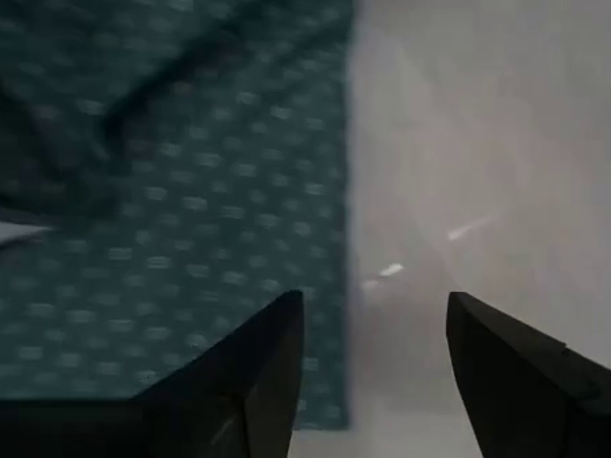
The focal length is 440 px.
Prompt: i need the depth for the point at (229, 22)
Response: 155 millimeters

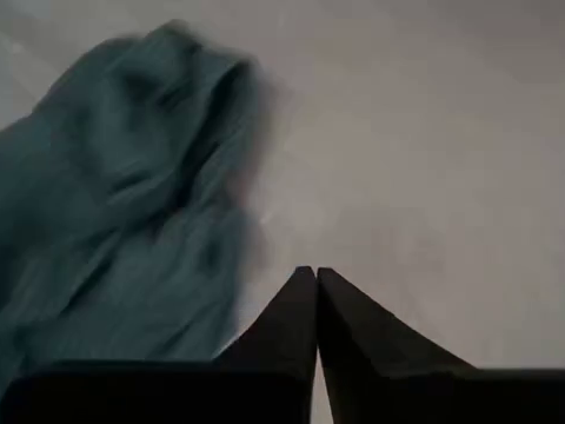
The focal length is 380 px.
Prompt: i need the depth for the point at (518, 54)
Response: 242 millimeters

